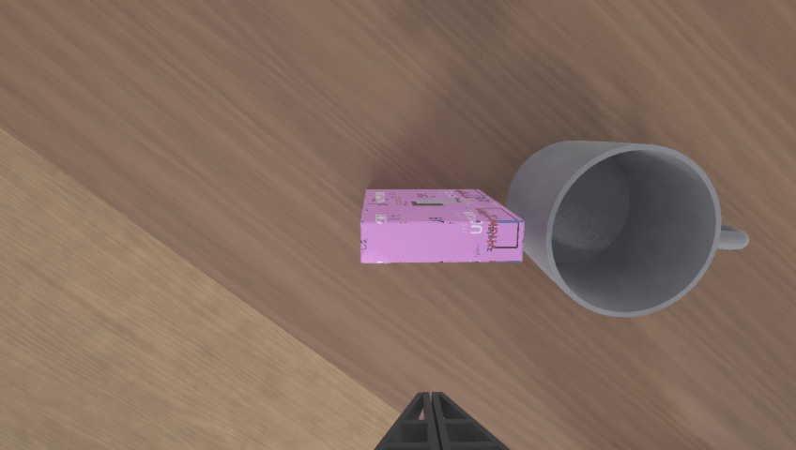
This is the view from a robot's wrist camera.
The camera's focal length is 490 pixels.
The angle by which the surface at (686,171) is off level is 89 deg.
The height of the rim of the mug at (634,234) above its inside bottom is 8.3 cm.
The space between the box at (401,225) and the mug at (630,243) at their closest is 1.7 cm.
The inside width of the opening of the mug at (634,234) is 8.4 cm.
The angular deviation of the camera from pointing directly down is 12 deg.
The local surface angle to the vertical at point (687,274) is 1 deg.
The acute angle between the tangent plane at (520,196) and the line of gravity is 1 deg.
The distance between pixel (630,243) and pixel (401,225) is 17.7 cm.
